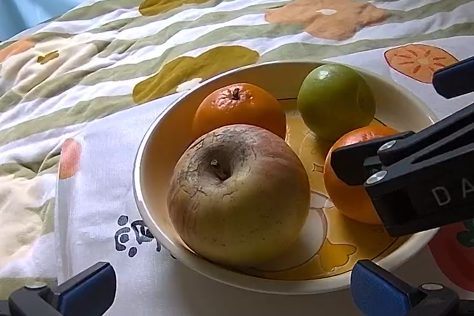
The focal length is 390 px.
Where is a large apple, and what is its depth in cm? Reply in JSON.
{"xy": [240, 189], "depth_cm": 16.8}
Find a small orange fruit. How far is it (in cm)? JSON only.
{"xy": [234, 103], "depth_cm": 23.2}
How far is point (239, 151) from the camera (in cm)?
18.1
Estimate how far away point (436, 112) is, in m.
0.29
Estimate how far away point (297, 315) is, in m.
0.19
